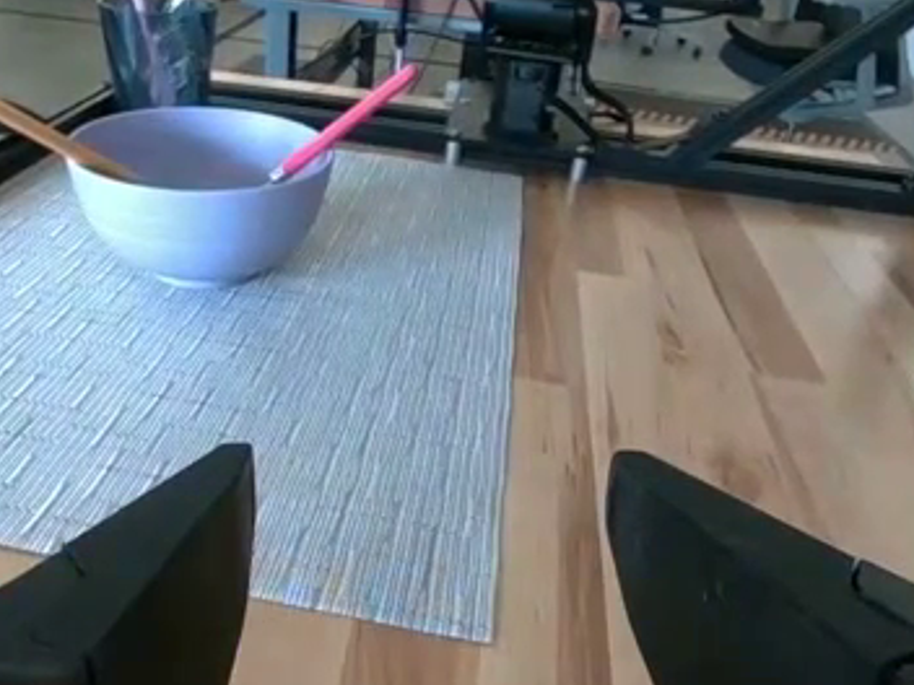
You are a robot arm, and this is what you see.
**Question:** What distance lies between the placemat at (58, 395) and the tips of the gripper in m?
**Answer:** approximately 0.322 m

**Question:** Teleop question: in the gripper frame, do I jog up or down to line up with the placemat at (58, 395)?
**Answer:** down

